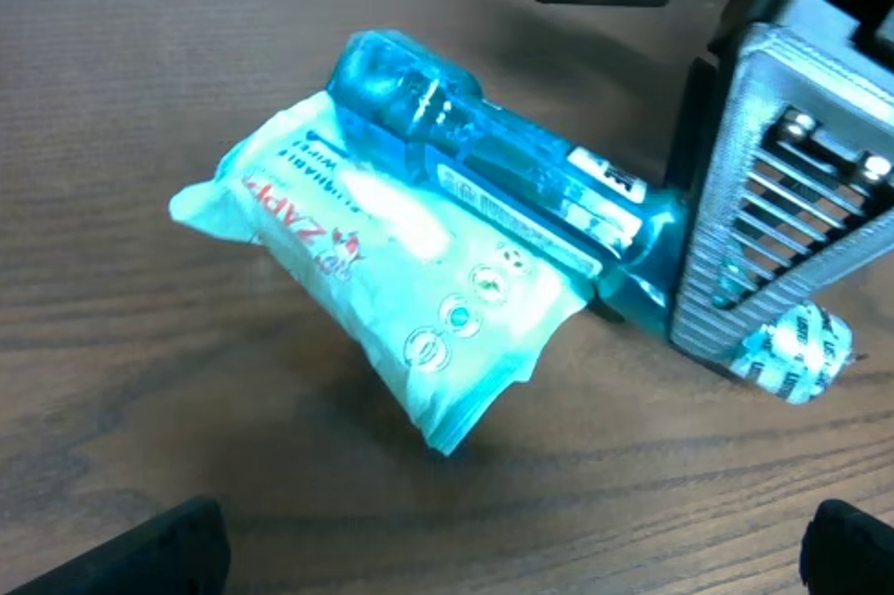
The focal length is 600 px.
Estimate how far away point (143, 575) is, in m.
0.077
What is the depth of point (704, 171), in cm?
14.2
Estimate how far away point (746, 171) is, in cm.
13.6
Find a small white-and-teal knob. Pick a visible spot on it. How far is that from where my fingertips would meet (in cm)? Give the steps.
Where the fingertips would meet: at (505, 534), depth ~ 9.5 cm
Small white-and-teal knob: at (792, 350), depth ~ 17.2 cm
Ahead = object depth - fingertip depth = 17.2 - 9.5 = 7.7 cm
Right of the fingertips ~ 8.3 cm
Down from the fingertips ~ -2.6 cm
Distance = sqrt(ahead**2 + right**2 + down**2) = sqrt(7.7**2 + 8.3**2 + (-2.6)**2) = 11.6 cm
